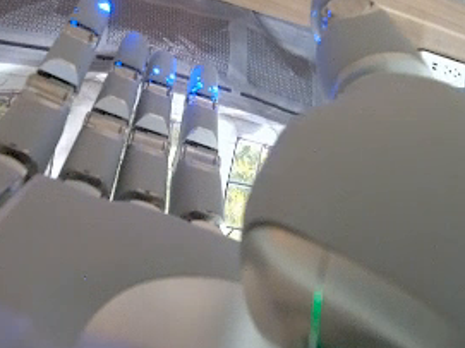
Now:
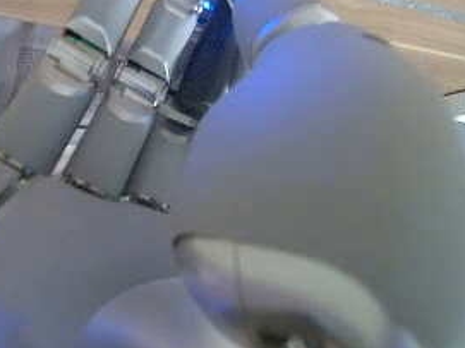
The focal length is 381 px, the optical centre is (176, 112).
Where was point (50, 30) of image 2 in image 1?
out of view
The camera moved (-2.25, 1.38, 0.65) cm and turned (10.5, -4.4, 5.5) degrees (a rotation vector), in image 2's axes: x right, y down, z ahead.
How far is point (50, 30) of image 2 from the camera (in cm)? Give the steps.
In image 1: out of view, so can't triangulate
Estimated depth ≈ 61.0 cm
